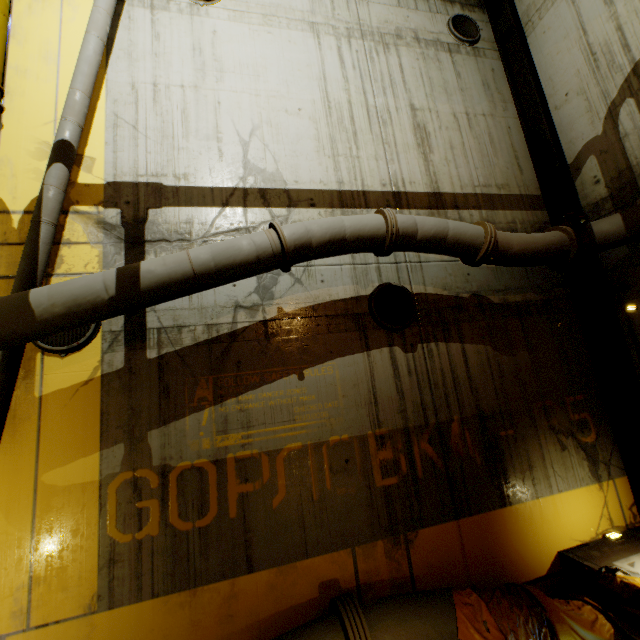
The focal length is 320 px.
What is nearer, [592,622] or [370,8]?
[592,622]

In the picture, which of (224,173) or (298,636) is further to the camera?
(224,173)

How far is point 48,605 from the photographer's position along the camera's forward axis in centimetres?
352

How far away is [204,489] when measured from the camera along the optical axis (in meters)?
4.10

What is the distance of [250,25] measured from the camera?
6012mm

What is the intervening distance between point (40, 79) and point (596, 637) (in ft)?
34.4

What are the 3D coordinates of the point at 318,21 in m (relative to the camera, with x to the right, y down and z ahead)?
(-0.03, -5.98, 6.41)

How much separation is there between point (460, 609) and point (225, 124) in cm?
741

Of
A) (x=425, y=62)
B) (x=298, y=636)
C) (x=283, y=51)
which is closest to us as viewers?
(x=298, y=636)

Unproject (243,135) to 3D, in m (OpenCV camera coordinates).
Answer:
(-1.30, -3.13, 5.43)

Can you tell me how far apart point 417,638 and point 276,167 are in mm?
6416

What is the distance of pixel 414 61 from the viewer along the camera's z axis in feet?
22.1

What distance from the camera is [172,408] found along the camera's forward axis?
4.23m

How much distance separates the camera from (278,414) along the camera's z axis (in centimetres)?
451

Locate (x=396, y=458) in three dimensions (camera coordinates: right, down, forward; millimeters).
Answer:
(1131, 2047, 4730)

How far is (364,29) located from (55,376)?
8.39 m

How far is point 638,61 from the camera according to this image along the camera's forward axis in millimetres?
5129

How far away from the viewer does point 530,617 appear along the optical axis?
3578 millimetres

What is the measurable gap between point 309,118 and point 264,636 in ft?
25.5

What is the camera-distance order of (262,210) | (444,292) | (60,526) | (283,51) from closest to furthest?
(60,526), (262,210), (444,292), (283,51)

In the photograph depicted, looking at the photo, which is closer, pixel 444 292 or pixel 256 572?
pixel 256 572

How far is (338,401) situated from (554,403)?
3888 mm

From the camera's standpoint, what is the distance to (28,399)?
391 cm
